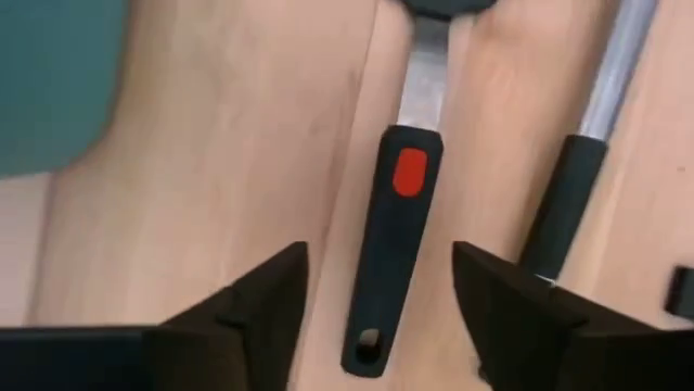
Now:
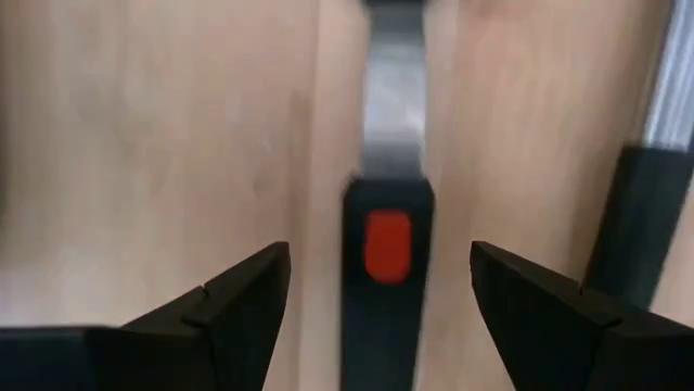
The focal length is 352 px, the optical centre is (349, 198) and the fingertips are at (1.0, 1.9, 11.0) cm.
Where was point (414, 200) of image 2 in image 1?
[429, 149]
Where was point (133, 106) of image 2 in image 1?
[230, 61]
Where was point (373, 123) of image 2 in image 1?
[406, 98]
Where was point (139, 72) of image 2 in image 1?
[239, 37]
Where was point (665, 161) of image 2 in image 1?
[590, 146]
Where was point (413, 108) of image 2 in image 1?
[434, 92]
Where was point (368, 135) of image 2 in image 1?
[404, 102]
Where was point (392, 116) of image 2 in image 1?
[419, 95]
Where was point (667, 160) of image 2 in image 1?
[591, 145]
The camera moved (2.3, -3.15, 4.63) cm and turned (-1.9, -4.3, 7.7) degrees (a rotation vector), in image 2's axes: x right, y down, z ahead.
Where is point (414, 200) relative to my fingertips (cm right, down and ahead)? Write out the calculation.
Same point in image 1: (429, 149)
Lens distortion: small
Corrected for the turn = (429, 149) rotated by (1.9, 4.3, -7.7) degrees = (449, 124)
Parallax in y = 124 - 200 = -76 px
Pixels from centre = 124 - 198 = -74 px
Depth = (focal length * move down - pixels from centre * move ahead) / parallax = (352 * (-3.15) - (-74) * 4.63) / (-76) = (-1108.8 - (-342.62)) / (-76) = -766.18 / (-76) = 10.1 cm
Right of the camera = (x - centre x) * depth / focal length = (414 - 349) * 10.1 / 352 = 1.9 cm
Down from the camera = (y - centre y) * depth / focal length = (200 - 198) * 10.1 / 352 = 0.1 cm
Offset = (right, down, depth) - fingertips = (1.9, 0.1, 10.1) - (1.0, 1.9, 11.0) = (0.9, -1.8, -0.9) cm
Between the fingers? no
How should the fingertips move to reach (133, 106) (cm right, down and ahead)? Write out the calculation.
Same point in image 1: (230, 61)
Lens distortion: small
Corrected for the turn = (230, 61) rotated by (1.9, 4.3, -7.7) degrees = (240, 66)
Parallax in x = 240 - 133 = 107 px
Pixels from centre = 240 - 349 = -109 px
Depth = (focal length * move right - pixels from centre * move ahead) / parallax = (352 * 2.3 - (-109) * 4.63) / 107 = (809.6 - (-504.67)) / 107 = 1314.27 / 107 = 12.3 cm
Right of the camera = (x - centre x) * depth / focal length = (133 - 349) * 12.3 / 352 = -7.5 cm
Down from the camera = (y - centre y) * depth / focal length = (106 - 198) * 12.3 / 352 = -3.2 cm
Offset = (right, down, depth) - fingertips = (-7.5, -3.2, 12.3) - (1.0, 1.9, 11.0) = (-8.5, -5.1, 1.3) cm
Between the fingers? no
